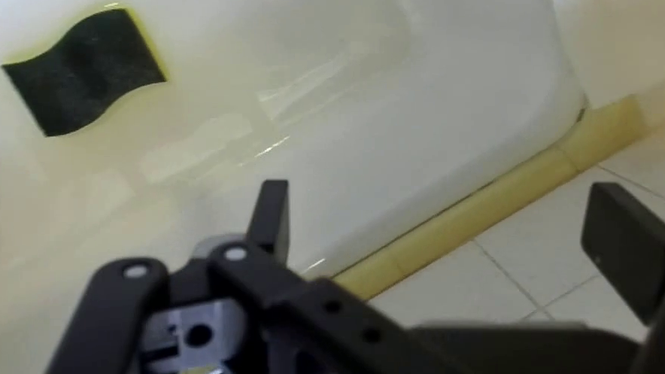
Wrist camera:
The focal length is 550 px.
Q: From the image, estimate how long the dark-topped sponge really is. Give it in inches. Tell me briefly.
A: End to end, the dark-topped sponge spans about 4.4in.
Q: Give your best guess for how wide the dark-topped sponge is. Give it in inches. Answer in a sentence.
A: The real-world width of the dark-topped sponge is close to 2.7in.
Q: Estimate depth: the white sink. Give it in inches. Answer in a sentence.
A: The photo places the white sink at a depth of 18.1in.
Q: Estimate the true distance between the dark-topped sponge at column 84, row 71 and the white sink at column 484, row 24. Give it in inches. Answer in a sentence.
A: Measured in 3D, the distance from the dark-topped sponge to the white sink is 13.4in.
